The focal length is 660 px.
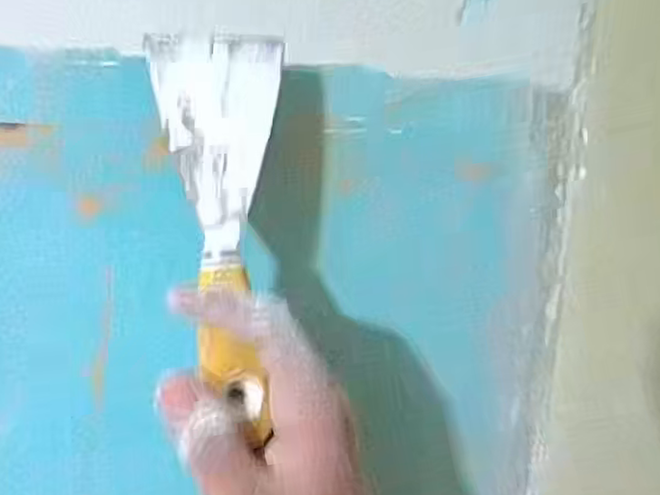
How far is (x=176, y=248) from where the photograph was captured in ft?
0.952

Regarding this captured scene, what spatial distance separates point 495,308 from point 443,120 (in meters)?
0.123

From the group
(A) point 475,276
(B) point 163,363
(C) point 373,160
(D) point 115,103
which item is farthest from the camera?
(A) point 475,276

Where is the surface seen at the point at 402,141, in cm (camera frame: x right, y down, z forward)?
(3.9, -5.6, 35.3)

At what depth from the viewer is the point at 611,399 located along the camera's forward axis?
1.404 feet

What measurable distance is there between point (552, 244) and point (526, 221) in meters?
0.028

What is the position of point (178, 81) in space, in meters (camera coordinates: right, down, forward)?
(-0.062, -0.068, 0.271)

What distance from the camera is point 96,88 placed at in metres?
0.264

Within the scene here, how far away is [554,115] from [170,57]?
23.7 centimetres

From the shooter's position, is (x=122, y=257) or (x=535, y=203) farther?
(x=535, y=203)

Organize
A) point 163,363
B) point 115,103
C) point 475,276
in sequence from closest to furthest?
1. point 115,103
2. point 163,363
3. point 475,276

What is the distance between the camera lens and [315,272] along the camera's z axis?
1.130ft

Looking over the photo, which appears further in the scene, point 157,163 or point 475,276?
point 475,276

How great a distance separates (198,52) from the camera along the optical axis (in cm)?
27.4

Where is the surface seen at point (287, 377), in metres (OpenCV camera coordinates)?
(-0.016, 0.050, 0.254)

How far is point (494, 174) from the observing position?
1.275 feet

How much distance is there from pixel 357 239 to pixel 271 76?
11.0 cm

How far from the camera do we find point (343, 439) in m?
0.266

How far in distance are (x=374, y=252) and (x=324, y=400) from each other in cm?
12.1

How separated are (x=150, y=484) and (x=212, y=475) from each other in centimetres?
8.6

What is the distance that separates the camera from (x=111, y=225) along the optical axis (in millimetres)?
279

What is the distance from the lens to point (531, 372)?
440 millimetres

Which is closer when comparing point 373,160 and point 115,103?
point 115,103
